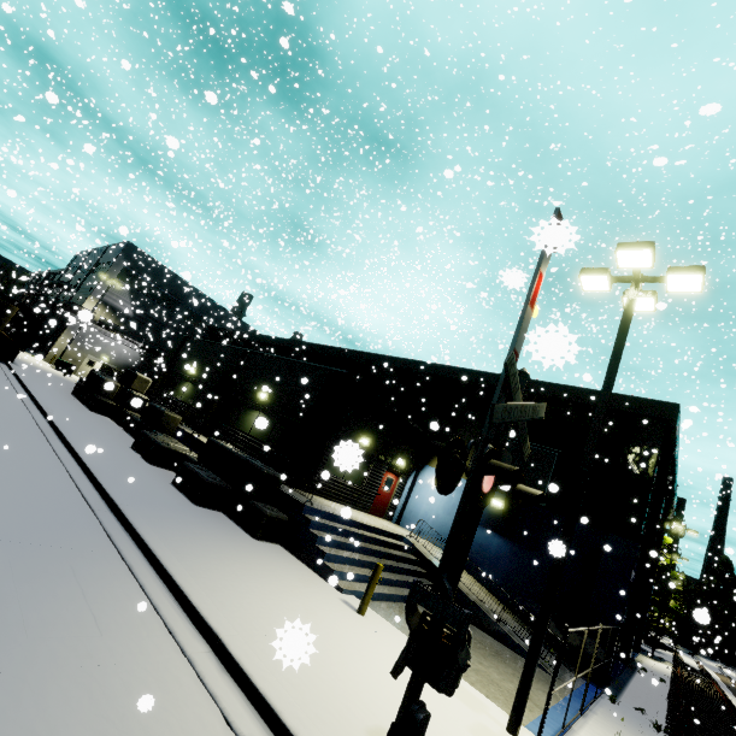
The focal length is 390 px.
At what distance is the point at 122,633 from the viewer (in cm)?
516

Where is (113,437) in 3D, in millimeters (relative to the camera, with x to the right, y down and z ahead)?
(-10843, 2996, 16347)

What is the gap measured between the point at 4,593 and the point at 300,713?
4.02 m

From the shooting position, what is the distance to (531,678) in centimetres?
702

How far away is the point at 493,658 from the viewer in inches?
437

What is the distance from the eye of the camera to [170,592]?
6587 millimetres

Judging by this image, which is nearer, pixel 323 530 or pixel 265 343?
pixel 323 530

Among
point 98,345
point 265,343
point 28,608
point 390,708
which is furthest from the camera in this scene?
point 98,345

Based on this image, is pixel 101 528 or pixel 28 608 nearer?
pixel 28 608

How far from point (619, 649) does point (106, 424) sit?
29.0 metres

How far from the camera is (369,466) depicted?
18.7m

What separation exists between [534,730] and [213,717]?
6.79m

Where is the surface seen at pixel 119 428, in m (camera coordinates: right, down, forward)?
(-12.62, 3.08, 19.48)

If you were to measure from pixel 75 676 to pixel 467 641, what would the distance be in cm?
444

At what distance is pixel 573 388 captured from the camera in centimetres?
1807

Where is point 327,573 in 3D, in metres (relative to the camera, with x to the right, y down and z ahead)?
(-1.12, 5.63, 10.55)

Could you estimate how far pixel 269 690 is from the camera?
489cm

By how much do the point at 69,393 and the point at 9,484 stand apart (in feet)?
62.5

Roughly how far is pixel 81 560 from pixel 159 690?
10.1 ft

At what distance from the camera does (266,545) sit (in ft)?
37.0

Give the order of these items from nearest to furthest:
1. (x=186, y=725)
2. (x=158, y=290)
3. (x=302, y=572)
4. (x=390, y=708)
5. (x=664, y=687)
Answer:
(x=186, y=725)
(x=390, y=708)
(x=302, y=572)
(x=664, y=687)
(x=158, y=290)

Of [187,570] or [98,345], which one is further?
[98,345]

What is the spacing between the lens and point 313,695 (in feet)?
17.3
